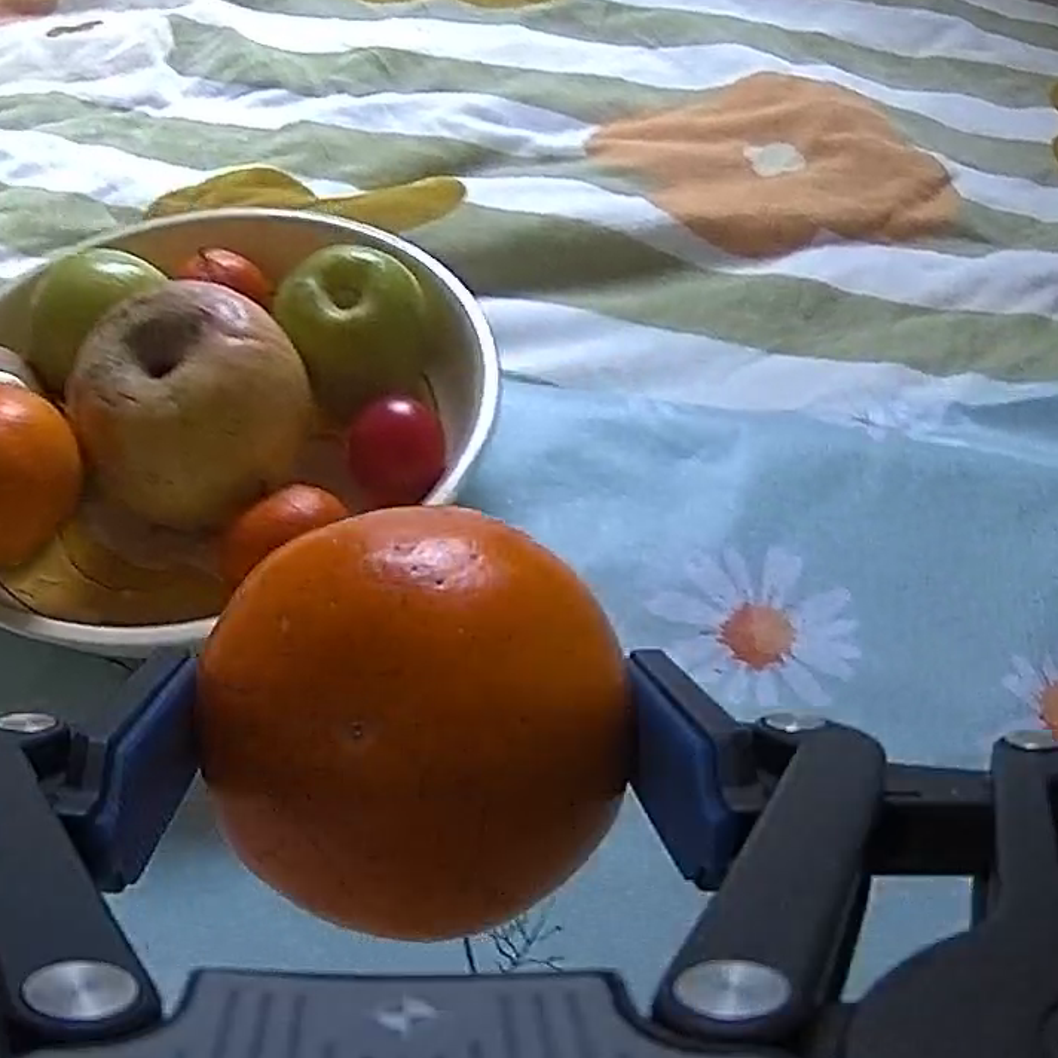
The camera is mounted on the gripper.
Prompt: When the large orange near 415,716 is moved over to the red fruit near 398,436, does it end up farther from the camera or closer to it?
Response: farther

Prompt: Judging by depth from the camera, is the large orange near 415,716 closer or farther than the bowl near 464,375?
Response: closer

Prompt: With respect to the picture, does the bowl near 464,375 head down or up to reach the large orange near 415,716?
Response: down

